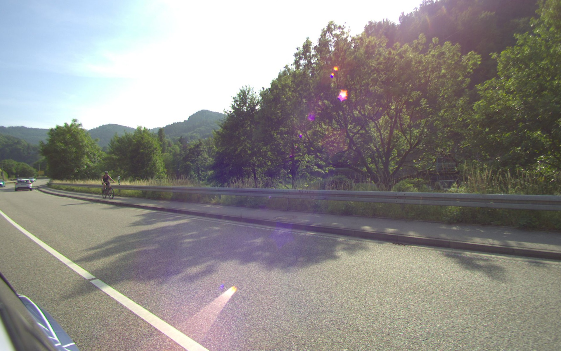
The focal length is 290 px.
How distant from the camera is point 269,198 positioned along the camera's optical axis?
11344 mm

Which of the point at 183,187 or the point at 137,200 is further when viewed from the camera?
the point at 137,200

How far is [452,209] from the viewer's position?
290 inches

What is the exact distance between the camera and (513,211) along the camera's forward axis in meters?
6.69

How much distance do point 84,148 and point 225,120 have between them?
1657 inches

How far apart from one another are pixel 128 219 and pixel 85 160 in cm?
5090

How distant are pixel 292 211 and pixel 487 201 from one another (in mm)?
5550

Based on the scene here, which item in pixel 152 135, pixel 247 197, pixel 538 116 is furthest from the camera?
pixel 152 135

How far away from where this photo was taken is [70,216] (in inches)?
477

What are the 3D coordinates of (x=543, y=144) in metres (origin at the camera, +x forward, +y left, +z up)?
(8.25, -7.57, 0.81)

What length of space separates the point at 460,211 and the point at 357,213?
2649mm

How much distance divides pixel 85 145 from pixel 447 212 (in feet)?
198

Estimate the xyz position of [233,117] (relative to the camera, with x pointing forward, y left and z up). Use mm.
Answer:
(27803, 4043, 5268)

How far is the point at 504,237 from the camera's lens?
5706mm

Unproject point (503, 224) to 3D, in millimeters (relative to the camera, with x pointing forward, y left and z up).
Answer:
(6558, -5119, -1084)

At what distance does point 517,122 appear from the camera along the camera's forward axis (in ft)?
31.0

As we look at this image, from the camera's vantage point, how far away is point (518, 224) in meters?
6.36

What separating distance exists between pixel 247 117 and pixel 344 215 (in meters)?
19.7

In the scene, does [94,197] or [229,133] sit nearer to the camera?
[94,197]

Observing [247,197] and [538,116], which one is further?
[247,197]

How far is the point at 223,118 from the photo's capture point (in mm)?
28743

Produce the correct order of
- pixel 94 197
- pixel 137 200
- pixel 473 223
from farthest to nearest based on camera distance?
pixel 94 197 → pixel 137 200 → pixel 473 223

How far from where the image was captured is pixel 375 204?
8.89 m
